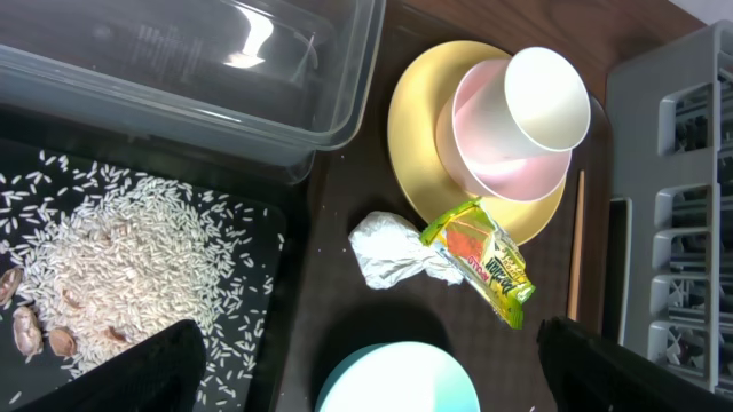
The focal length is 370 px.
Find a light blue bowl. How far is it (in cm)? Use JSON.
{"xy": [401, 377], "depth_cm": 27.4}
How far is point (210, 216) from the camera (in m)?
0.25
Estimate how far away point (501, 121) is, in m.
0.25
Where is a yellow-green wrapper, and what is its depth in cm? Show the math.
Location: (466, 236)
Edge pixels: (470, 281), (510, 239)
Size in the image = √((510 − 470)² + (281 − 239)²) = 58 px
Physical size ≈ 4.7 cm
Depth = focal length × physical size / size in the image = 370 × 4.7 / 58 = 30.0 cm
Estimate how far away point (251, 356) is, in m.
0.25
